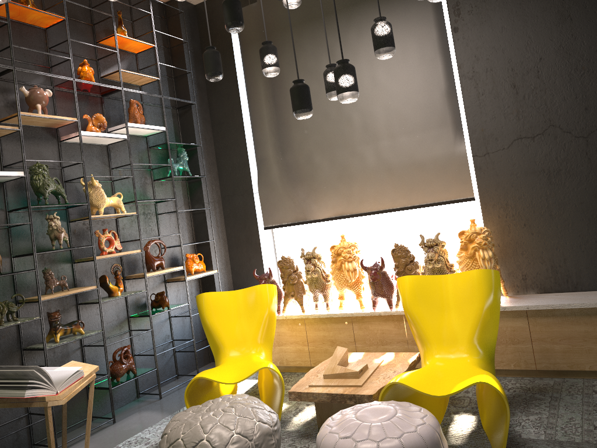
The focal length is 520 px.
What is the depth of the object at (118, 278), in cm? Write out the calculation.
Endpoints: (115, 263), (115, 296)
Actual span ≈ 27.9 cm
Span in the image = 296 - 263 = 33 px
Distance = focal length * actual span / span in the image = 520 * 27.9 / 33 = 439.6 cm
